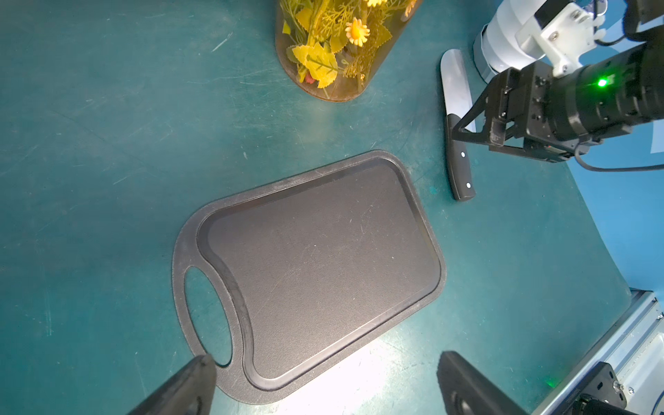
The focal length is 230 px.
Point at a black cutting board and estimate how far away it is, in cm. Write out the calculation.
Location: (323, 273)
Opposite edges: (181, 328), (429, 224)
Size in the image = sqrt((429 - 181)^2 + (328 - 224)^2) = 269 px
Physical size ≈ 31.1 cm
Depth = focal length * physical size / size in the image = 230 * 31.1 / 269 = 26.6 cm
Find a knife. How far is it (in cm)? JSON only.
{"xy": [459, 172], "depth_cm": 33.7}
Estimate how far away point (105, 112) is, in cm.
23.5
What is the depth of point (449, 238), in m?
0.33
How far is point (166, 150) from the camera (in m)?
0.24
